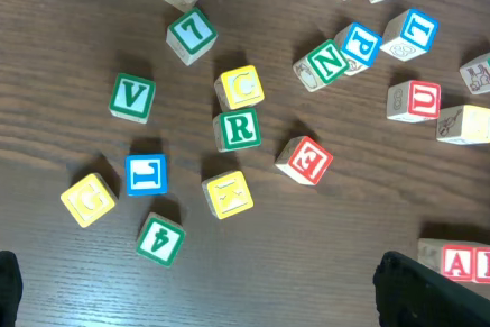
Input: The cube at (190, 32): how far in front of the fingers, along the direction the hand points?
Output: Along where the gripper points, the separation between its tips and the cube at (190, 32) is 22.8 centimeters.
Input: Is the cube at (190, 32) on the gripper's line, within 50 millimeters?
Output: yes
